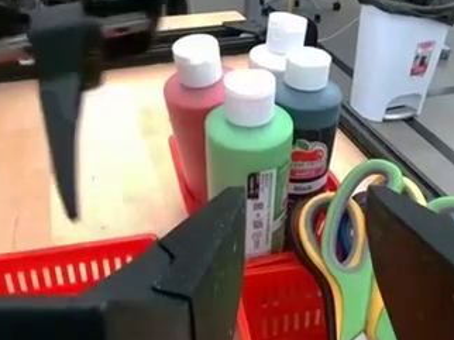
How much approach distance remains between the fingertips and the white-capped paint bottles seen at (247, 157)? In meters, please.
0.124 m
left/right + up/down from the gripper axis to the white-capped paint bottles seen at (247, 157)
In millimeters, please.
Left by 17 mm; down by 44 mm
